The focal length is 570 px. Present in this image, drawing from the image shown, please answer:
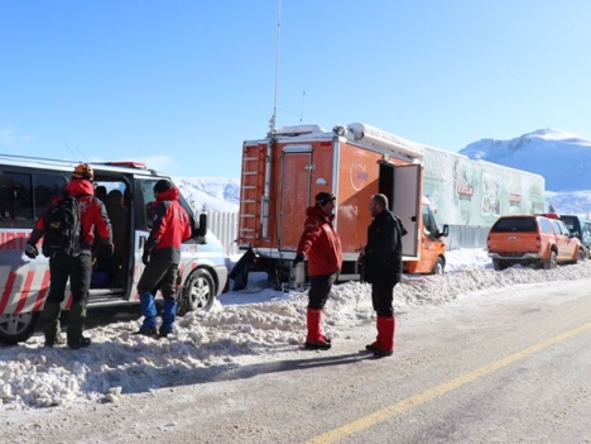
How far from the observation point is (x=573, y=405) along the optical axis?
16.7 feet

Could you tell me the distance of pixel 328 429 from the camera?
13.8ft

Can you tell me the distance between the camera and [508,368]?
6.21m

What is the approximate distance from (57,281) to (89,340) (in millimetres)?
676

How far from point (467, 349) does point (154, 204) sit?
412 cm

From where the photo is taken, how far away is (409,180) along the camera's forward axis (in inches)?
507

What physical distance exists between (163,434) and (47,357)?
1736 millimetres

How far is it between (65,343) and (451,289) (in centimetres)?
863

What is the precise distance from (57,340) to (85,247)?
1004 millimetres

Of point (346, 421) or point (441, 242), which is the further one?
point (441, 242)

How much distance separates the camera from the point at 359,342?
7.26 meters

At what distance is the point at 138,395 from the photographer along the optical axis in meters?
4.70

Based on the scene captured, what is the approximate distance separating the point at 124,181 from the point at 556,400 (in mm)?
5257

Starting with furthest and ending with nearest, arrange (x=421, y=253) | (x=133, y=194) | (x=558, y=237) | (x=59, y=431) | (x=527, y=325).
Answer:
(x=558, y=237) > (x=421, y=253) > (x=527, y=325) > (x=133, y=194) > (x=59, y=431)

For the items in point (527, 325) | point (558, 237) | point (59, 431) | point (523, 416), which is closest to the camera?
point (59, 431)

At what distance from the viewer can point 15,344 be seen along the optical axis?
605 cm

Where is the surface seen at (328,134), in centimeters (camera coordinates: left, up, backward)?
(-62, 164, -1086)

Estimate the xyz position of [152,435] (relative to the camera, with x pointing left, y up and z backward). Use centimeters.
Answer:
(100, -149, -391)

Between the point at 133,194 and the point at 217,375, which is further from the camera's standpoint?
the point at 133,194

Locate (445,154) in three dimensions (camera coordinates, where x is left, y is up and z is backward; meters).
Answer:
(-8.56, 3.85, -33.72)

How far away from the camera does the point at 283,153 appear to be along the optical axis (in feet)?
37.1

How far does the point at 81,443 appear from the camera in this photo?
372cm
